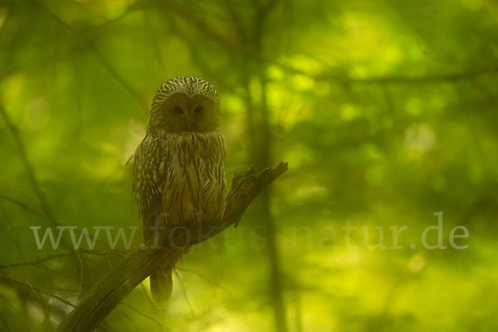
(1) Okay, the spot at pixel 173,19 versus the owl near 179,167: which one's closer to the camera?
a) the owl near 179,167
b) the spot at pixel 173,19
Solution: a)
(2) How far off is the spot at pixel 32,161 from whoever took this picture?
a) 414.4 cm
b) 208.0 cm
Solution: b)
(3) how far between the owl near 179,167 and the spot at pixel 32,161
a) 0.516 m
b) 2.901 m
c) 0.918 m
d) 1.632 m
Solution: a)
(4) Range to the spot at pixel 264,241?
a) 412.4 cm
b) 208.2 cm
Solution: b)
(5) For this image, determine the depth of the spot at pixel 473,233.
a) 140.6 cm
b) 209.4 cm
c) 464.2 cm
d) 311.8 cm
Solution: b)
